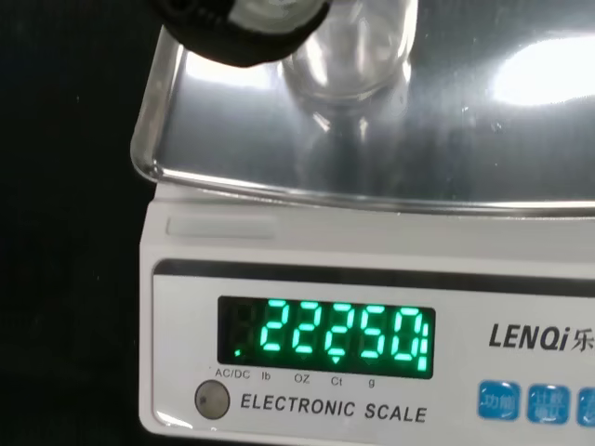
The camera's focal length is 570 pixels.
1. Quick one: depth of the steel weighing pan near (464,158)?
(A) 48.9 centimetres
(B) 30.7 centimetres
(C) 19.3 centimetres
C
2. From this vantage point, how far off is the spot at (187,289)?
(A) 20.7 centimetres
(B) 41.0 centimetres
A
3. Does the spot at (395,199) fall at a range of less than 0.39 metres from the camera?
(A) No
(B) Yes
B
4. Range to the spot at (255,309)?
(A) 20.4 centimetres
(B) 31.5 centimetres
A
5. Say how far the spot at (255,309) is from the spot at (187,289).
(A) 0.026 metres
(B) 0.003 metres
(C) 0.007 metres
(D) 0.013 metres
A
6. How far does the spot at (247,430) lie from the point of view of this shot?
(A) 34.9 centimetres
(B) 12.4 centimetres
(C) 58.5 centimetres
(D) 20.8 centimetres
D
